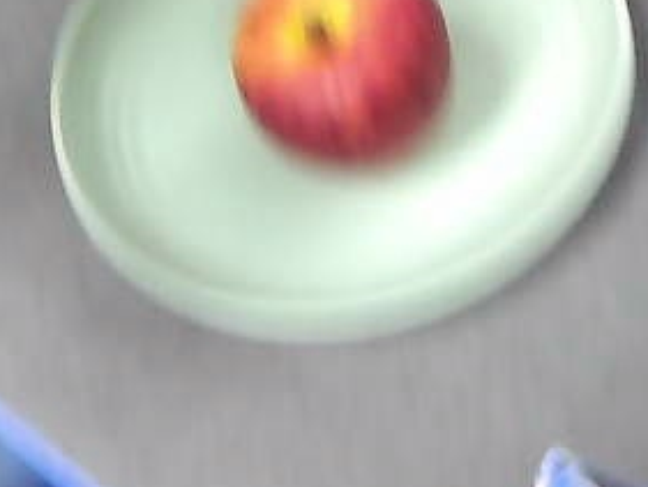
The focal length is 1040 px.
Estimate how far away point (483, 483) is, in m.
0.33
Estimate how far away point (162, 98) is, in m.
0.40
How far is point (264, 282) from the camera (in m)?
0.36
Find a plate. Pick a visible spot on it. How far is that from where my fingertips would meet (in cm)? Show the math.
Where the fingertips would meet: at (190, 479), depth ≈ 13.4 cm
Plate: at (174, 190), depth ≈ 38.7 cm
Forward = object depth - fingertip depth = 38.7 - 13.4 = 25.3 cm
Right of the fingertips ≈ -0.6 cm
Down from the fingertips ≈ -5.9 cm
Total distance = sqrt(forward^2 + right^2 + down^2) = sqrt(25.3^2 + (-0.6)^2 + (-5.9)^2) = 26.0 cm
